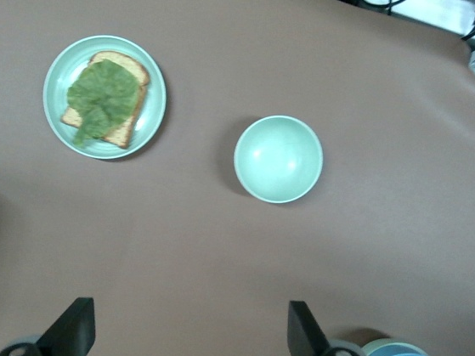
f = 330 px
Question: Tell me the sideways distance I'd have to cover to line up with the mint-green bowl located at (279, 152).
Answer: Right 12.1 cm

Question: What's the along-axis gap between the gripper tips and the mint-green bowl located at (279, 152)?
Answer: 39.8 cm

